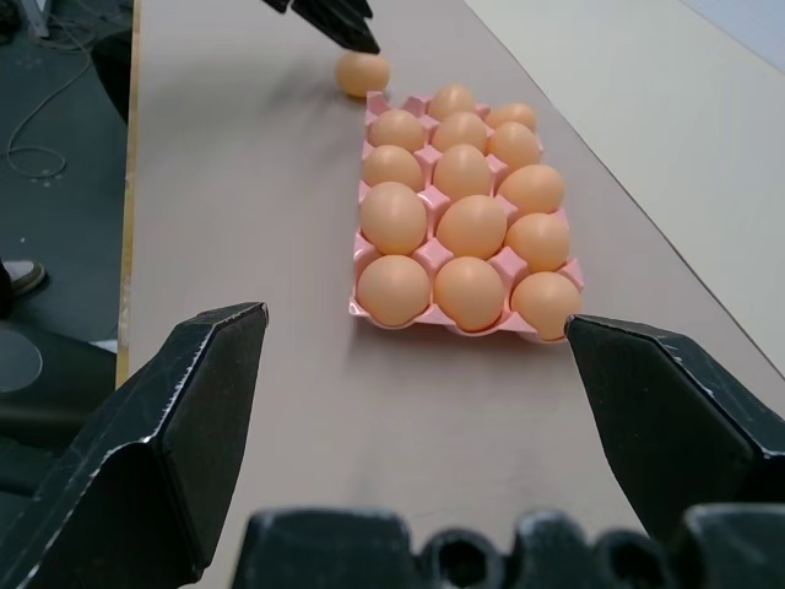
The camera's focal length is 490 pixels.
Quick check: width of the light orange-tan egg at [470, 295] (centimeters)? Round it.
4

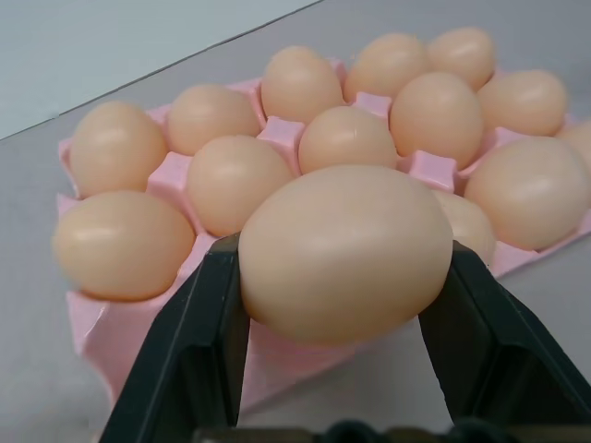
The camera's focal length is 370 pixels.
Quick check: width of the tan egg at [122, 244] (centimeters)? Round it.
4

